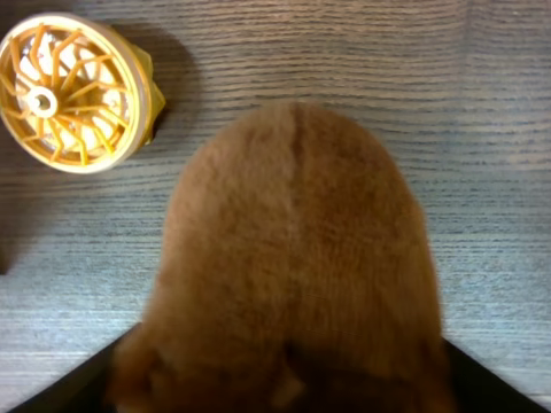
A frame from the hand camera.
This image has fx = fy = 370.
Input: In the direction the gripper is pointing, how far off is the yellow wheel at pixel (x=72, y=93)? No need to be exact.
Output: Roughly 5 centimeters
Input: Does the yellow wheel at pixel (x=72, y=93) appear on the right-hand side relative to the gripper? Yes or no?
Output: No
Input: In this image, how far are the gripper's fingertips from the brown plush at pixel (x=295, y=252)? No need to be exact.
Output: Roughly 3 centimeters
